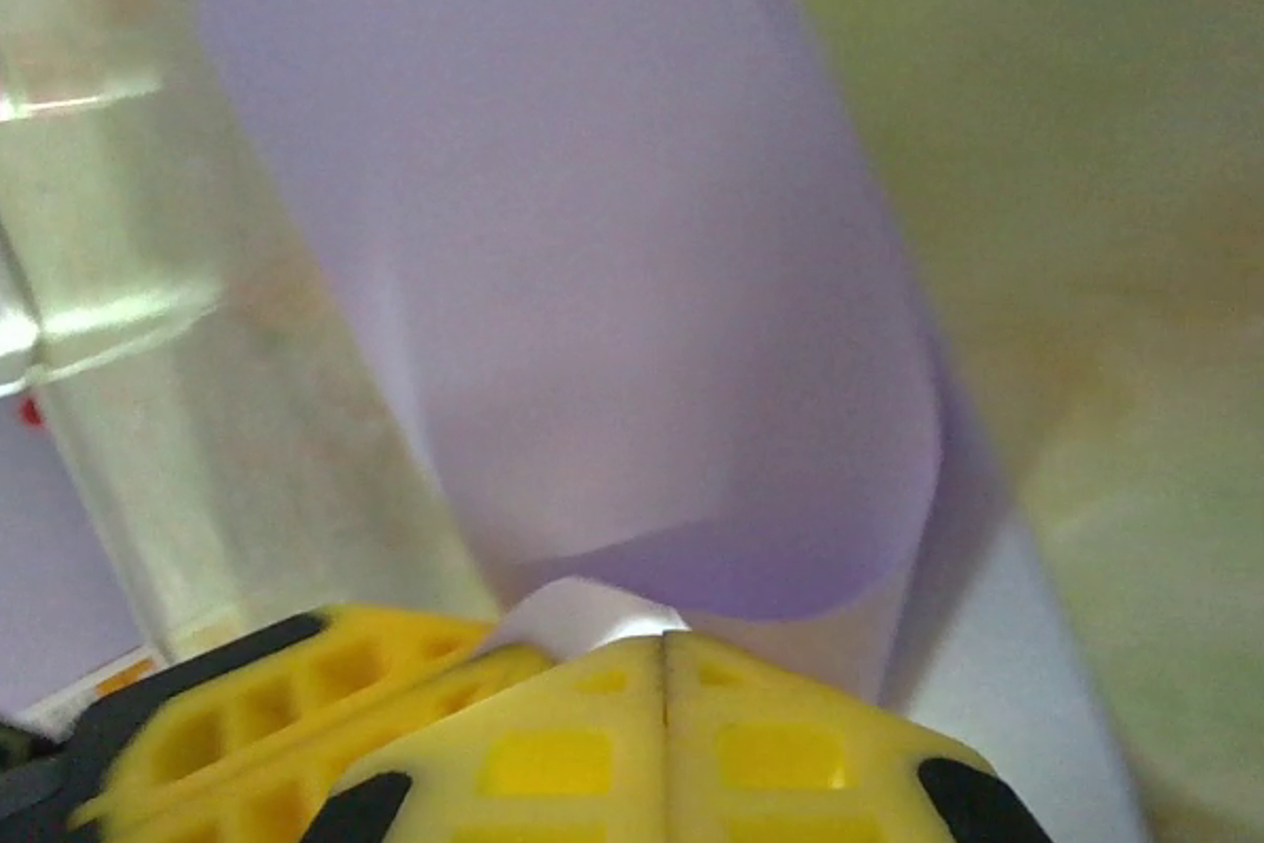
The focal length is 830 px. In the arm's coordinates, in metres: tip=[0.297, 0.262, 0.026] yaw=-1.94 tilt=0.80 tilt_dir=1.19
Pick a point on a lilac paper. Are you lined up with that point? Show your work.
Lilac paper: pixel (536, 100)
Spot straight below the gripper: (735, 617)
Gap right in the picture ≈ -0.029 m
Gap up in the picture ≈ 0.059 m
Picture right, in the arm's axes = (cos(yaw), sin(yaw)) = (cos(-1.94), sin(-1.94)) = (-0.361, -0.933)
Picture up, in the arm's axes = (-sin(yaw), cos(yaw)) = (0.933, -0.361)
Move = gap right × picture right + gap up × picture up = -0.029 × (-0.361, -0.933) + 0.059 × (0.933, -0.361) = (0.066, 0.006) m
Target = tip + move = (0.297, 0.262) + (0.066, 0.006) = (0.363, 0.268) m
Length of the move = √(0.066² + 0.006²) = 0.066 m
Lined up (within 0.02 m)? 0.066 ≥ 0.02, so no
